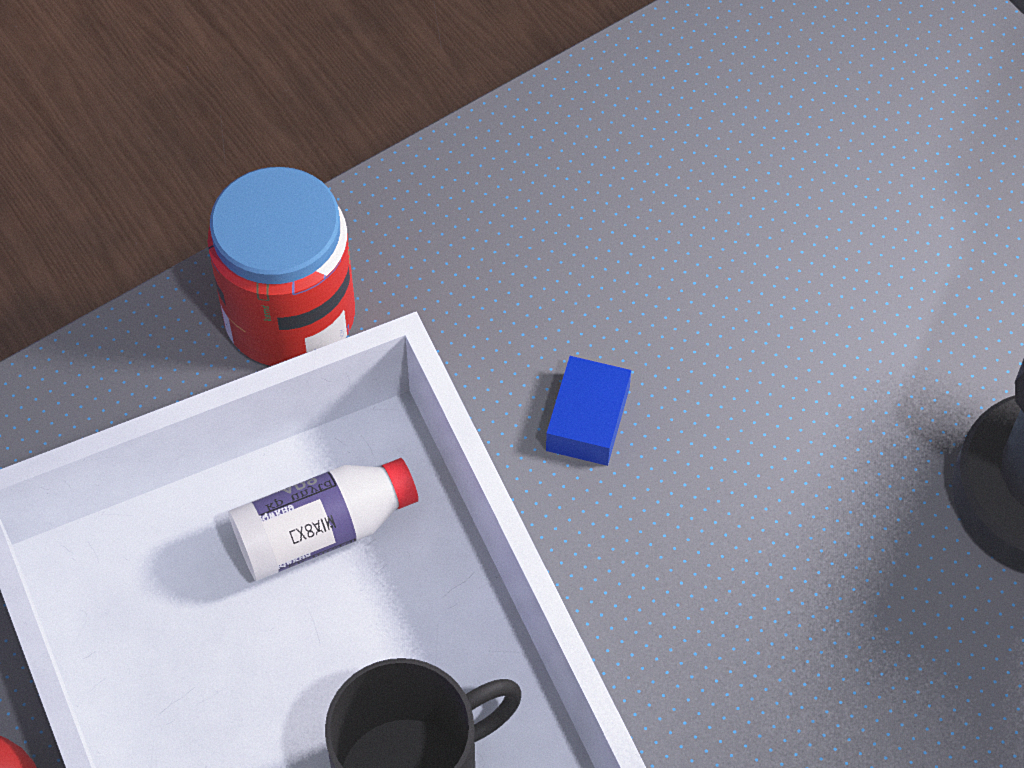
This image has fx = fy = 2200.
Operator: Camera-to-mug located at (411, 717) range? I need it in feet. A rough figure will do. Spell it out.
Robot: Four feet
Operator: How far back from the lens is the point at (369, 601)? I need it in feet. A rough figure will do. Spell it out.
Robot: Five feet
Operator: Which is the closer of the two, the point at (215, 26) or the jar located at (281, 264)?
Robot: The jar located at (281, 264)
Operator: For this image, determine the depth of the bottle located at (319, 515). I need it in feet. A rough figure will do. Spell it out.
Robot: Four feet
Operator: How far is the block located at (588, 410) from where the picture was taken? I need it in feet. A rough figure will do. Spell it out.
Robot: Five feet
